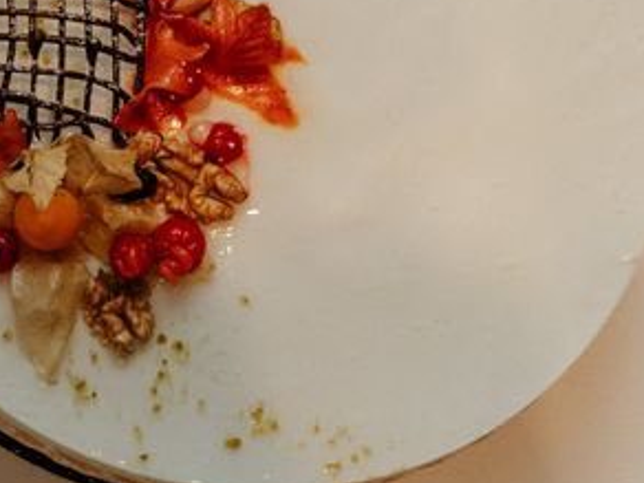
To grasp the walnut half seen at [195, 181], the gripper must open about 2.2 cm.
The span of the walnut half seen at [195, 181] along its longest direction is 3.5 cm.
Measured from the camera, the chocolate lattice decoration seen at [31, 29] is 73.6 cm away.
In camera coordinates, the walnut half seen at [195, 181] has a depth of 72.7 cm.
